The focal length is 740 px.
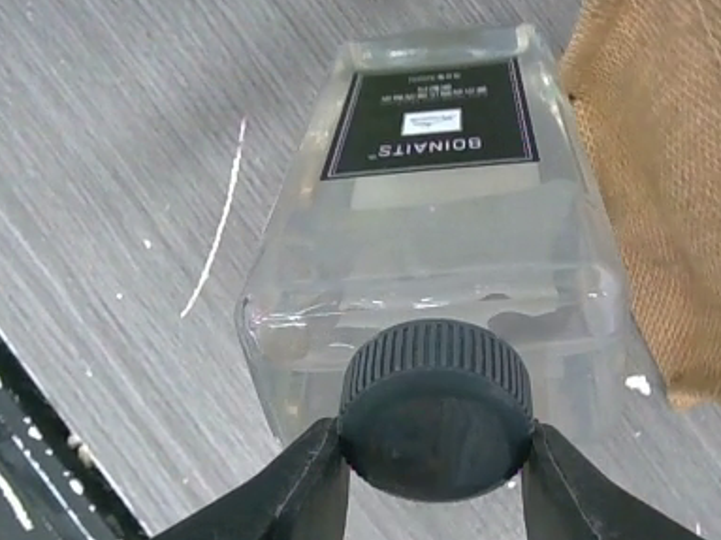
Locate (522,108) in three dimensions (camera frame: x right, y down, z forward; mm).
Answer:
(41, -41, 188)

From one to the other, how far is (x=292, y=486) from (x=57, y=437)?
22.9cm

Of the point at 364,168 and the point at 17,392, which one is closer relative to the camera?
the point at 364,168

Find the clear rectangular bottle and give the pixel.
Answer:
(428, 189)

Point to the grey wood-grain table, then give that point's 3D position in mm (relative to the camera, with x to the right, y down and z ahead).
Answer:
[81,132], at (-106, -52, 304)

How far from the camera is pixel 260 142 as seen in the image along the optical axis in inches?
11.68

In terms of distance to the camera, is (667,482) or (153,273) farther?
(153,273)

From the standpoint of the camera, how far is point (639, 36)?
184mm

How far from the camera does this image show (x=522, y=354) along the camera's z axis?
0.14 metres

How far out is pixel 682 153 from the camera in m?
0.18

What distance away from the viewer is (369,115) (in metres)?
0.20

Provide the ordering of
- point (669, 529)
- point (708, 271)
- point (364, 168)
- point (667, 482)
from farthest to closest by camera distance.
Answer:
point (667, 482)
point (708, 271)
point (364, 168)
point (669, 529)

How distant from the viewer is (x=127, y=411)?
0.30 metres

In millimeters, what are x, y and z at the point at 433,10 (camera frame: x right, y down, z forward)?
(29, -99, 292)

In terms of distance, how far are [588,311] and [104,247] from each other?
0.720 ft

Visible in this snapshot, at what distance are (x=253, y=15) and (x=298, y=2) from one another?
0.059 feet

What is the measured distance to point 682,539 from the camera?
0.08 meters

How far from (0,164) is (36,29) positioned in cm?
5.4

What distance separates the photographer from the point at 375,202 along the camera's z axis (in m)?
0.16
